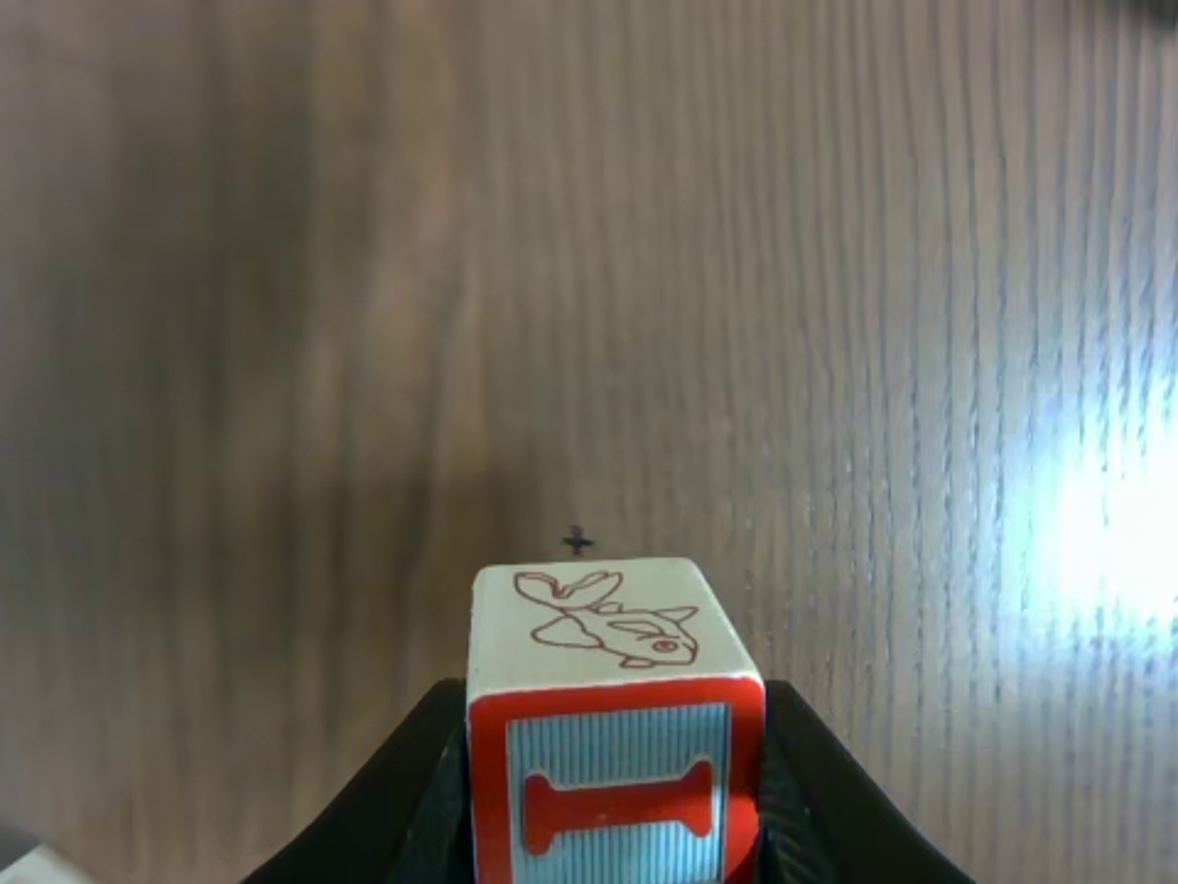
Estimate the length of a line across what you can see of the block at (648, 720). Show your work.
True size ≈ 2.8 cm
Edge pixels: (469, 720), (762, 720)
Apparent size = 762 − 469 = 293 px
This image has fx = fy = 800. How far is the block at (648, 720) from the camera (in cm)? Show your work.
Depth = focal length × true size ÷ apparent size = 800 × 2.8 ÷ 293 = 7.6 cm
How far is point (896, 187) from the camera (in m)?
0.144
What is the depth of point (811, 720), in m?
0.082
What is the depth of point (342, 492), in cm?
16.6
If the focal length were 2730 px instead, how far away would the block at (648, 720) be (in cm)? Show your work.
Depth = focal length × true size ÷ apparent size = 2730 × 2.8 ÷ 293 = 26.1 cm
